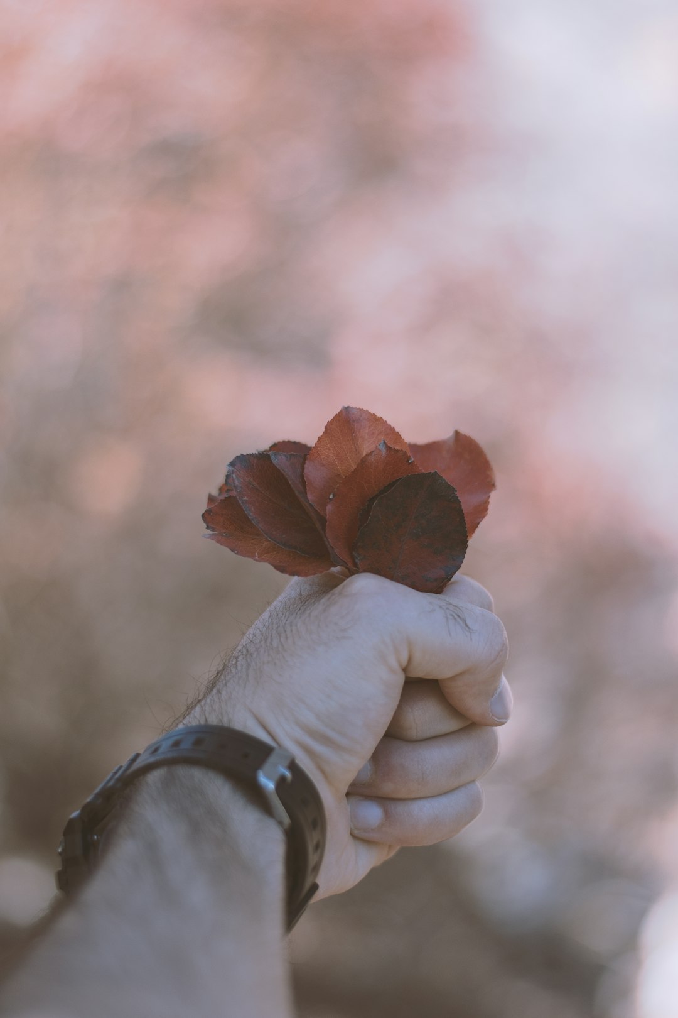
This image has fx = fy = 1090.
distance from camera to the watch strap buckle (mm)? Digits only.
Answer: 326
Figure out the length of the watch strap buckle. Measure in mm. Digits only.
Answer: 24
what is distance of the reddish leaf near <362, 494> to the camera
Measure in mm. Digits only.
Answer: 345
